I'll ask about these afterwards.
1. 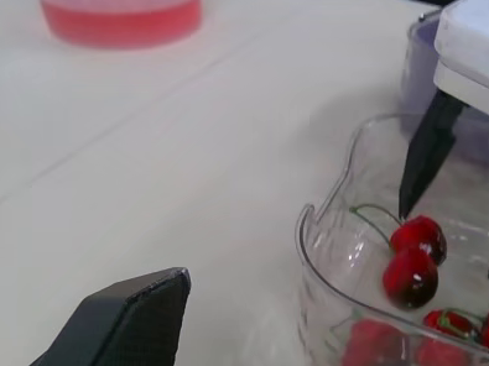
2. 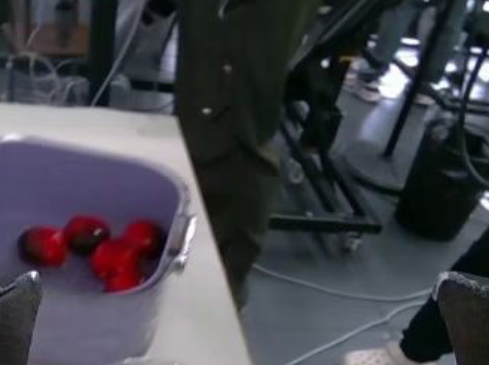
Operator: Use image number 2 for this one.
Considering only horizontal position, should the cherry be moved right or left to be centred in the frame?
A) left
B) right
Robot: B)
